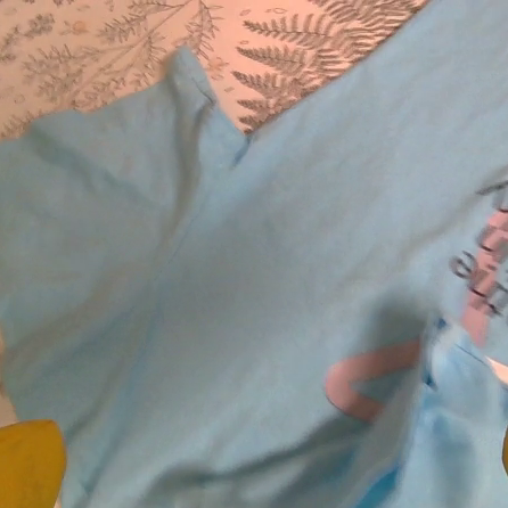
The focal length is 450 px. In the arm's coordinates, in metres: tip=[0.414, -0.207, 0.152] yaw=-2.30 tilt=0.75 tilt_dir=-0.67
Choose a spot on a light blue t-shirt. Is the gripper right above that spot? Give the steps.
Light blue t-shirt: pixel (283, 228)
Spot straight below the gripper: (297, 421)
Gap right in the picture ≈ -0.006 m
Gap up in the picture ≈ 0.102 m
Picture right, in the arm's axes = (cos(yaw), sin(yaw)) = (cos(-2.30), sin(-2.30)) = (-0.666, -0.746)
Picture up, in the arm's axes = (-sin(yaw), cos(yaw)) = (0.746, -0.666)
Move = gap right * picture right + gap up * picture up = -0.006 * (-0.666, -0.746) + 0.102 * (0.746, -0.666) = (0.080, -0.063) m
New position = tip + move = (0.414, -0.207) + (0.080, -0.063) = (0.494, -0.270) m
Length of the move = sqrt(0.080^2 + (-0.063)^2) = 0.102 m
Lined up (within 0.02 m)? 0.102 >= 0.02, so no
